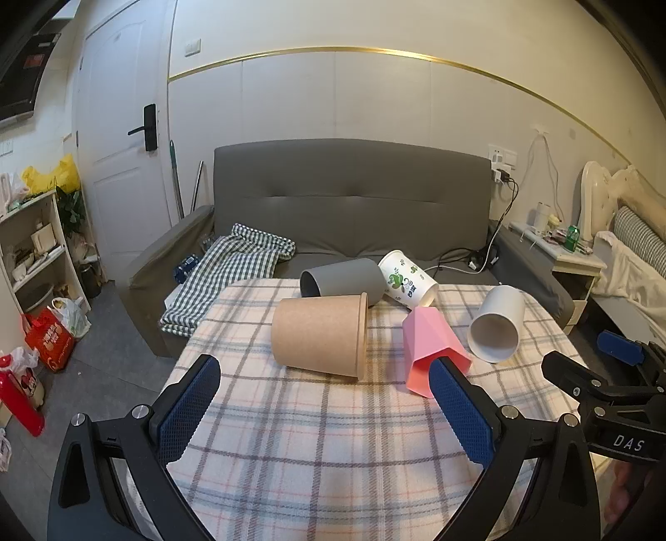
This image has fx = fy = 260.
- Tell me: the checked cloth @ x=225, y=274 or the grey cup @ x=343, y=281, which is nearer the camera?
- the grey cup
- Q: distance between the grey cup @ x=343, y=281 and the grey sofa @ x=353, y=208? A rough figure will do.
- 0.67 m
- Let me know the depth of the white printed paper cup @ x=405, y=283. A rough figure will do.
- 0.34 m
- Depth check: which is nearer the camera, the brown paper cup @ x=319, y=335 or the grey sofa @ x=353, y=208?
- the brown paper cup
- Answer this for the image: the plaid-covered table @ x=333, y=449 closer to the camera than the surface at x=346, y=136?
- yes
